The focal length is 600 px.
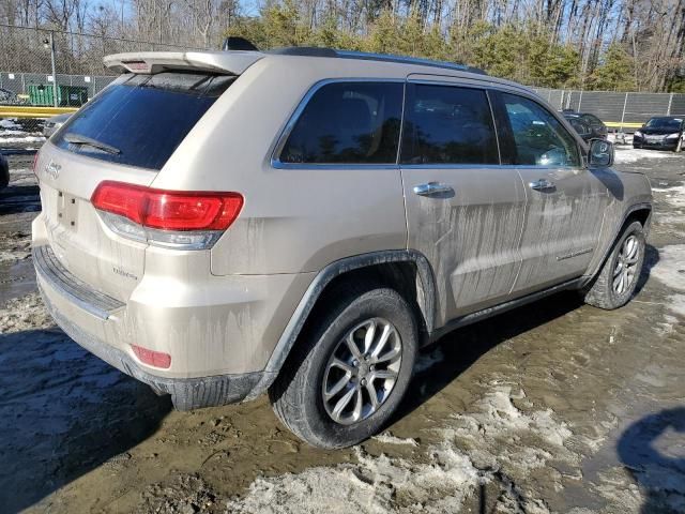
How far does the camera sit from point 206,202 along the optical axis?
237 cm

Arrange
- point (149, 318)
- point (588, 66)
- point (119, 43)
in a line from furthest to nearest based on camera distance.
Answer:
1. point (588, 66)
2. point (119, 43)
3. point (149, 318)

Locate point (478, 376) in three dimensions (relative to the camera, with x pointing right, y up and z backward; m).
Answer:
(0.91, -0.80, -4.00)

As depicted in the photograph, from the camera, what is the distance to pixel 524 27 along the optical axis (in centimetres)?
4144

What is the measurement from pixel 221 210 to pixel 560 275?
2.92 metres

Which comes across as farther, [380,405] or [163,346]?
[380,405]

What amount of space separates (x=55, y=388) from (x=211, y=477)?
1.28 m

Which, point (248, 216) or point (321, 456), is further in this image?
point (321, 456)

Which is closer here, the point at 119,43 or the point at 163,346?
the point at 163,346

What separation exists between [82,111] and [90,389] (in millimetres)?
1589

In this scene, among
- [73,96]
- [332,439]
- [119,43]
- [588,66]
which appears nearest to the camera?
[332,439]

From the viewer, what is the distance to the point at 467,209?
11.0ft

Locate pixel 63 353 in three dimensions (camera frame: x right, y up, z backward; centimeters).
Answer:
(-182, -63, -391)

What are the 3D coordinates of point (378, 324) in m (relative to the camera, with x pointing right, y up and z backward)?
(0.18, -0.35, -3.06)

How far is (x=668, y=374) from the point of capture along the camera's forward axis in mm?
4188

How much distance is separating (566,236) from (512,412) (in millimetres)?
1430

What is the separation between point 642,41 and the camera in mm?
49438

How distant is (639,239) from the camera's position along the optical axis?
5434mm

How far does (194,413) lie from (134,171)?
1.51 m

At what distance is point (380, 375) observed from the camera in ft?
10.3

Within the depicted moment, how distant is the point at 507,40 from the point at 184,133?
40296 millimetres

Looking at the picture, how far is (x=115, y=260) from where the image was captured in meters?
2.52

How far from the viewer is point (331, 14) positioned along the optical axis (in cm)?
4306
